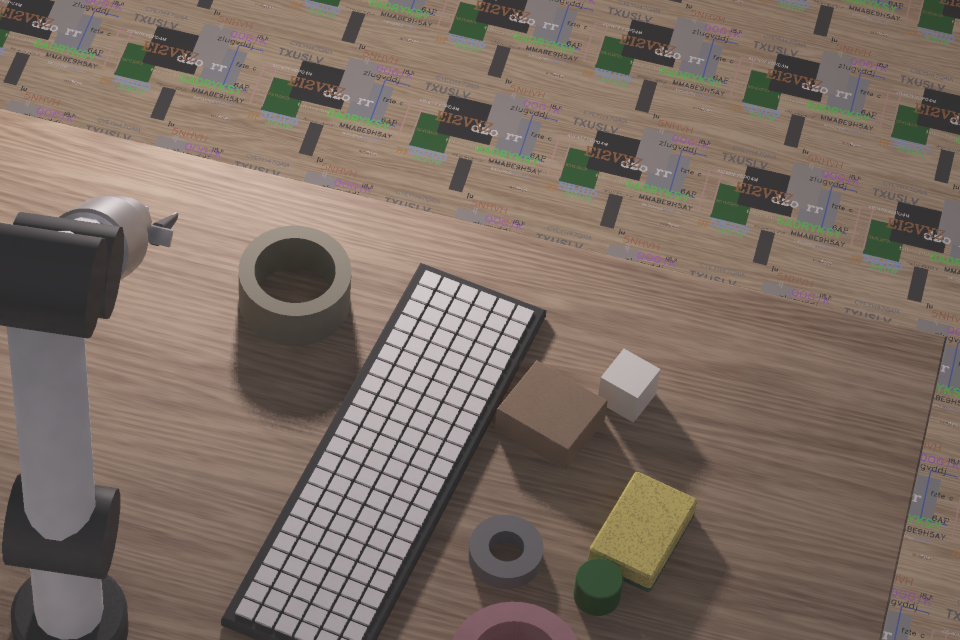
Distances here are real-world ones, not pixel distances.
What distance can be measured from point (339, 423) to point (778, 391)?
0.414 meters

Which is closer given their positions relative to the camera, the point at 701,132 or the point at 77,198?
the point at 77,198

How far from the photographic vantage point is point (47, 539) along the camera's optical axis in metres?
2.711

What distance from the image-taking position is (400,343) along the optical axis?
10.060ft

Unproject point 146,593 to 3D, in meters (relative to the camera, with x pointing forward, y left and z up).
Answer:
(2.912, 0.295, -0.242)

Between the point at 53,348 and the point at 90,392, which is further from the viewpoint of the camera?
the point at 90,392

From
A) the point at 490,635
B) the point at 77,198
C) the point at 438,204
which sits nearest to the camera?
the point at 490,635

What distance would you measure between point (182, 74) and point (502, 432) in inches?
49.63

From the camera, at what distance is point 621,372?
303.3 centimetres

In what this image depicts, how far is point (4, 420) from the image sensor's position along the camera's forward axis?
3.011m

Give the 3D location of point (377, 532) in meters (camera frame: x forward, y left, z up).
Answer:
(2.943, 0.092, -0.190)

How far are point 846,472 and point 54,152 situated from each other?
0.826 meters

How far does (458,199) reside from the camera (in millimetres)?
4062

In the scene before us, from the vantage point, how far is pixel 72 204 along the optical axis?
316.1 centimetres

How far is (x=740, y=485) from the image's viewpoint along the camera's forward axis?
3.015m

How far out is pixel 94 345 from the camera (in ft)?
10.059

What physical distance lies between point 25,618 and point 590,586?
49.4cm

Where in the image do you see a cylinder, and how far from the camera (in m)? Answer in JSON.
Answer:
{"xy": [598, 587], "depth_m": 2.905}
